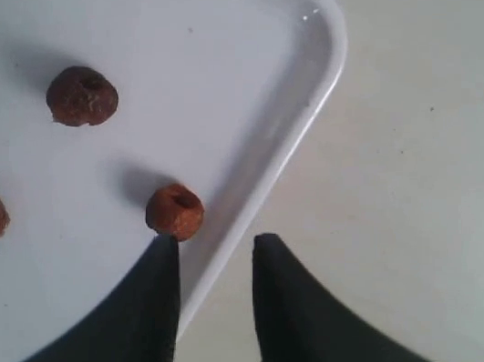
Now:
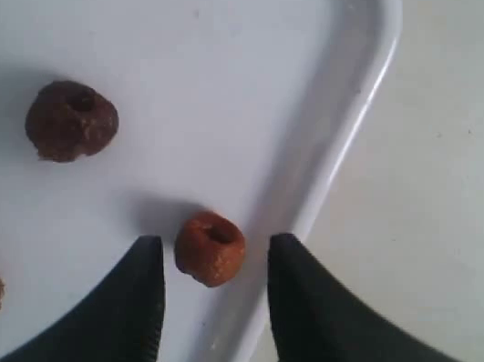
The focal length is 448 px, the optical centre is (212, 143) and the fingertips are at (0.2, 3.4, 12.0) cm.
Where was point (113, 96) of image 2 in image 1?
[117, 83]
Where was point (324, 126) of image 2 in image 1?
[277, 129]
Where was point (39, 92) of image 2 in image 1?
[61, 72]
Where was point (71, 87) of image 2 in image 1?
[86, 71]
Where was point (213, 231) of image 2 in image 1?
[178, 198]
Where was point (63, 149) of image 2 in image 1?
[72, 116]
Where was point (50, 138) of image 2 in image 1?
[63, 106]
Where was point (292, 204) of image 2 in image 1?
[246, 186]
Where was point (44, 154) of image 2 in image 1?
[57, 118]
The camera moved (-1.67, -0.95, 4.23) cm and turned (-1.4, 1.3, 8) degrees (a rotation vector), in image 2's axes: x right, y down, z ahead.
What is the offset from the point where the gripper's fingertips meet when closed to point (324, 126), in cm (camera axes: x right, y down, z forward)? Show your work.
Same point in image 1: (277, 129)
Lens distortion: small
Without the rotation = (277, 129) rotated by (1.4, -1.3, -8) degrees = (263, 110)
Parallax in x = 263 - 324 = -61 px
Pixels from centre = 263 - 212 = 51 px
Depth = (focal length * move right - pixels from centre * move ahead) / parallax = (448 * (-1.67) - 51 * 4.23) / (-61) = (-748.16 - 215.73) / (-61) = -963.89 / (-61) = 15.8 cm
Right of the camera = (x - centre x) * depth / focal length = (324 - 212) * 15.8 / 448 = 4.0 cm
Down from the camera = (y - centre y) * depth / focal length = (126 - 143) * 15.8 / 448 = -0.6 cm
Offset = (right, down, depth) - fingertips = (4.0, -0.6, 15.8) - (0.2, 3.4, 12.0) = (3.8, -4.0, 3.8) cm
If I closed now, would that point be between the fingertips? no
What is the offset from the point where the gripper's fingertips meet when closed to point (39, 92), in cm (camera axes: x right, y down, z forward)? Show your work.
Same point in image 1: (61, 72)
Lens distortion: small
Without the rotation = (61, 72) rotated by (1.4, -1.3, -8) degrees = (40, 83)
Parallax in y = 83 - 92 = -9 px, too small to triangulate
Depth: about 14.1 cm
Right of the camera = (x - centre x) * depth / focal length = (39 - 212) * 14.1 / 448 = -5.4 cm
Down from the camera = (y - centre y) * depth / focal length = (92 - 143) * 14.1 / 448 = -1.6 cm
Offset = (right, down, depth) - fingertips = (-5.4, -1.6, 14.1) - (0.2, 3.4, 12.0) = (-5.6, -5.0, 2.1) cm
If I closed now, would that point be between the fingertips? no
